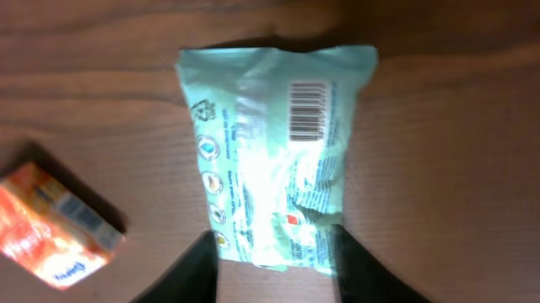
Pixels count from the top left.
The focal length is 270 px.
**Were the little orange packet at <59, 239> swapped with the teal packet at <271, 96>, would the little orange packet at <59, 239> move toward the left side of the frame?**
no

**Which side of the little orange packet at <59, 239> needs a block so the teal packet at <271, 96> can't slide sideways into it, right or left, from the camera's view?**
right

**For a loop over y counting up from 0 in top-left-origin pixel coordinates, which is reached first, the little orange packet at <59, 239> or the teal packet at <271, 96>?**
the teal packet

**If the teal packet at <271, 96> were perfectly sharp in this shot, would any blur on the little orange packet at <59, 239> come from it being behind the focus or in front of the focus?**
behind the focus

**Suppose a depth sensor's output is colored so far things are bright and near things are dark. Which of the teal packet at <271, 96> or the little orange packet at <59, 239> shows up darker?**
the teal packet

